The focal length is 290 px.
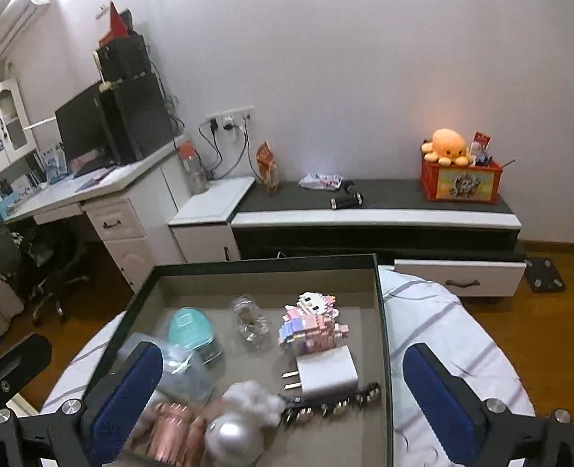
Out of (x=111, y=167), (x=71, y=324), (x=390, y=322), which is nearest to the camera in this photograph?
(x=390, y=322)

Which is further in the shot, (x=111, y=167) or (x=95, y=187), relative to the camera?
(x=111, y=167)

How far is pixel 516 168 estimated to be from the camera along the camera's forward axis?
1041 millimetres

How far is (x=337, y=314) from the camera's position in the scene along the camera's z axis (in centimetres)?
29.1

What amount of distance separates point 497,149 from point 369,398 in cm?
134.0

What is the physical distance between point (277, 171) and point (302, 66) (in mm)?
502

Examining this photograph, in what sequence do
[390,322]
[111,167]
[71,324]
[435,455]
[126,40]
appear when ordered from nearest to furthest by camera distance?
[435,455]
[390,322]
[126,40]
[111,167]
[71,324]

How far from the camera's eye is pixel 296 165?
1.341 m

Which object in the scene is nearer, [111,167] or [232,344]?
[232,344]

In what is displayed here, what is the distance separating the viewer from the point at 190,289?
14.10 inches

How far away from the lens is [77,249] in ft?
5.333

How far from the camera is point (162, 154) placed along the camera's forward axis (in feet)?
3.846

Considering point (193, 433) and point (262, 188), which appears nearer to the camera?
point (193, 433)

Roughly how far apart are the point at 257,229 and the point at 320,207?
26.3 cm

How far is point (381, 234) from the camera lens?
1.015 meters

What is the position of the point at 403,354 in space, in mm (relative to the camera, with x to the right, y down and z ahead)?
(114, 115, 246)

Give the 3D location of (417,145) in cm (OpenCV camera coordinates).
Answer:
(57.5, -40.1, 115.0)

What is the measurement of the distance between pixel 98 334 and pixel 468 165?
47.83 inches

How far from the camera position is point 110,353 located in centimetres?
24.6

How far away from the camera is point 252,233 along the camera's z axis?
1.147 m

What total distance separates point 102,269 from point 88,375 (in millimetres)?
1851

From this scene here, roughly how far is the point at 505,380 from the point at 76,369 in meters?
0.510

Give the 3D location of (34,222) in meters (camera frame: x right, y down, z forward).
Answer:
(-1.509, -0.122, 1.234)
